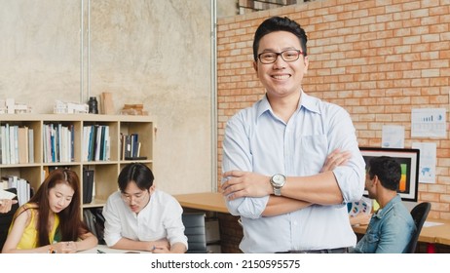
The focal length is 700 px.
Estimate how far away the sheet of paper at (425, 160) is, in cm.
598.0
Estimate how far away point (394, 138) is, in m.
6.227
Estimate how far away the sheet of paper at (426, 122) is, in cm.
595.7
